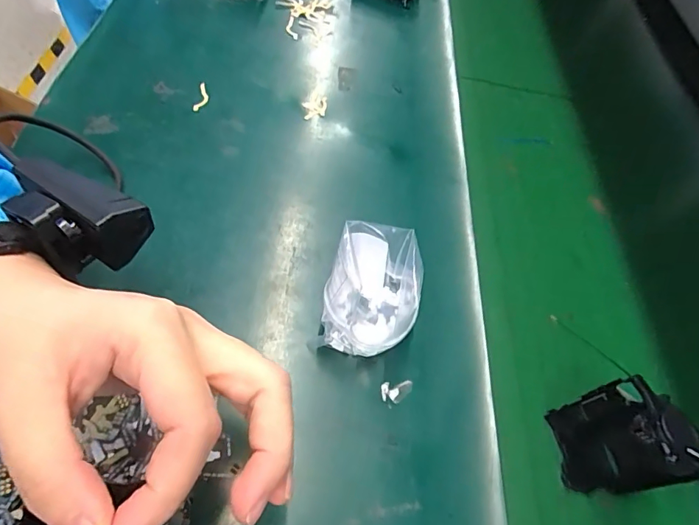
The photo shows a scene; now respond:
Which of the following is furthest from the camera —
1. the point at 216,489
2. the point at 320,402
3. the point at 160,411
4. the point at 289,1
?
the point at 289,1

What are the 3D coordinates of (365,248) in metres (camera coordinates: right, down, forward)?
(0.009, -0.009, 0.286)

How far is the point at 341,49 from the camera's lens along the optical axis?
1.536 feet

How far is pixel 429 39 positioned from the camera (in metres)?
0.494

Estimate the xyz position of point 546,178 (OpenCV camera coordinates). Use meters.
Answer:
(0.179, -0.078, 0.435)

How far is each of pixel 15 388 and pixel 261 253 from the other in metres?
0.185

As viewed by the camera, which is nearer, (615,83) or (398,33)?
(398,33)

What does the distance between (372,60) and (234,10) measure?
6.55 inches

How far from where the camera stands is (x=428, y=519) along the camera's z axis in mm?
242

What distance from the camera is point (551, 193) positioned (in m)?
0.429

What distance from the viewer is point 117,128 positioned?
35.9cm

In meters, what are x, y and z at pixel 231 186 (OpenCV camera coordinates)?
(-0.091, -0.058, 0.342)

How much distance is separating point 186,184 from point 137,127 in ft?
0.255

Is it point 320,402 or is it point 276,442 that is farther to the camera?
point 320,402

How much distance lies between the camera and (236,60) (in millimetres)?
431

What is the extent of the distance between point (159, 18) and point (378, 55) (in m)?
0.227

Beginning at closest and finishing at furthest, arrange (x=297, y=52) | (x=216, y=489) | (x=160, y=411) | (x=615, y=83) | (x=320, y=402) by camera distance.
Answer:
(x=160, y=411)
(x=216, y=489)
(x=320, y=402)
(x=297, y=52)
(x=615, y=83)

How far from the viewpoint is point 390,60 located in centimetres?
45.9

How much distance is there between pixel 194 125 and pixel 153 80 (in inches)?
2.84

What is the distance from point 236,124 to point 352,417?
0.258 meters

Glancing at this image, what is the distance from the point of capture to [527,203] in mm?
422

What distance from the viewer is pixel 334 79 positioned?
43.7cm

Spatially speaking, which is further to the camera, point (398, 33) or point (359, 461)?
point (398, 33)
